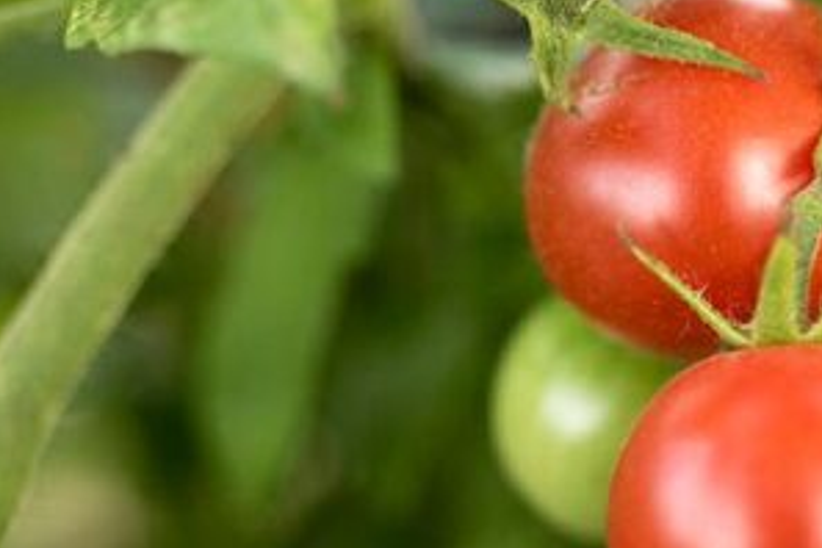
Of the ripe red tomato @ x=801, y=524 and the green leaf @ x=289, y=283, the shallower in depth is the ripe red tomato.
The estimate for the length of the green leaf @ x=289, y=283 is 5 cm.
